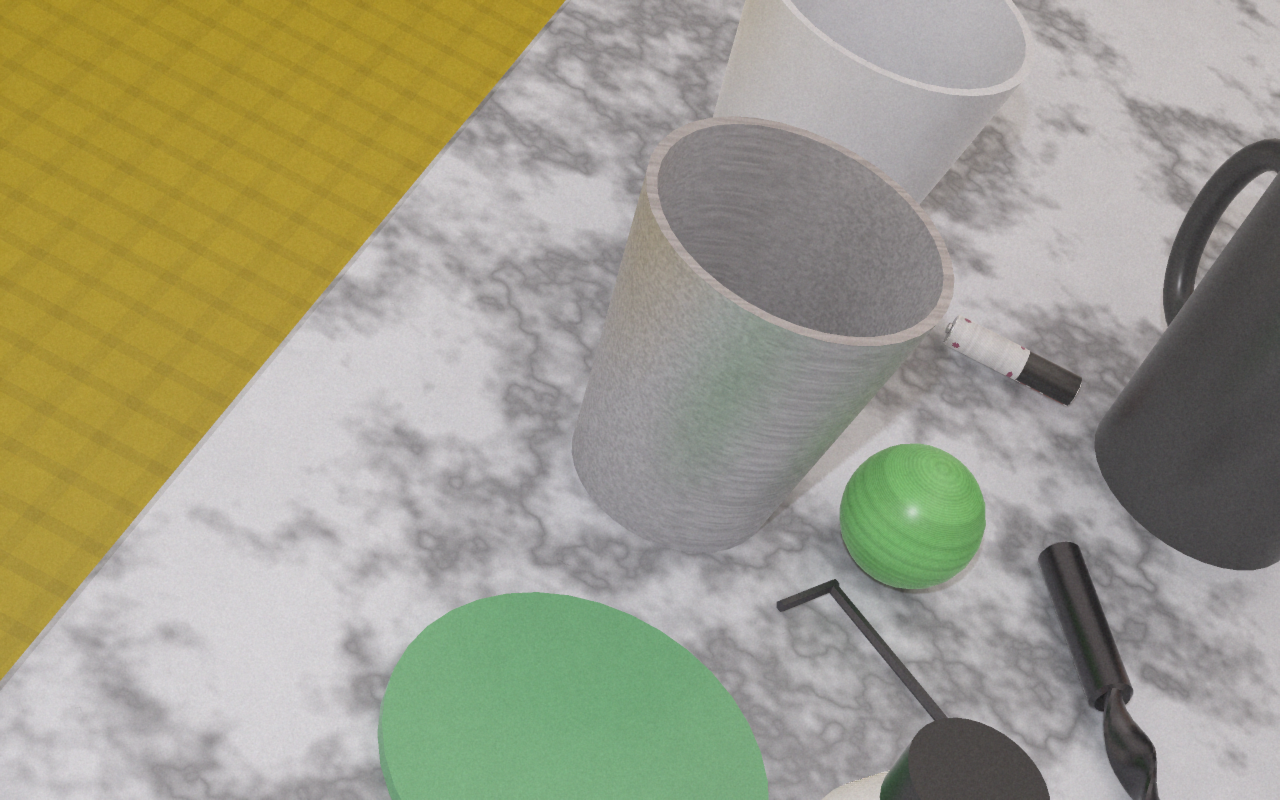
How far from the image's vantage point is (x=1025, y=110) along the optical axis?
0.806 metres

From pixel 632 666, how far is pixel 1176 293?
25.3 centimetres

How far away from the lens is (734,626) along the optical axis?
0.568m

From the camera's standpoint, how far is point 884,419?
650 mm

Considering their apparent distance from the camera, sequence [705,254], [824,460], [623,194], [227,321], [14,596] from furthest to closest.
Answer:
[227,321] → [14,596] → [623,194] → [824,460] → [705,254]

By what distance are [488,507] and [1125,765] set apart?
7.17 inches

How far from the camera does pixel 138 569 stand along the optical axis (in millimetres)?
512

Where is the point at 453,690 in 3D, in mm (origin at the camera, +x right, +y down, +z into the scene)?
(-44, 69, 515)

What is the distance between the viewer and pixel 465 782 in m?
0.498

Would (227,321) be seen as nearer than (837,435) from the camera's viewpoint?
No

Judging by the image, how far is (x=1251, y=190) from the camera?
2.702 feet

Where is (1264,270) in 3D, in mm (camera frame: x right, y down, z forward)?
(175, -36, 607)

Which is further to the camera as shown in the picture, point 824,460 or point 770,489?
point 824,460

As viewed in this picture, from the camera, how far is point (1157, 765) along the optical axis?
58.8 centimetres

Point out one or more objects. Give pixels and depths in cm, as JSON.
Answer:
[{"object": "cup", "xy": [730, 371], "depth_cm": 52.5}, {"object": "hex key", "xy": [870, 636], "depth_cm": 58.0}]

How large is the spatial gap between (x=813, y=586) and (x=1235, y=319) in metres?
0.146

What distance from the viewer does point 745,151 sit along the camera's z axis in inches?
22.42

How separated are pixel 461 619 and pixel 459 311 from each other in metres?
0.116
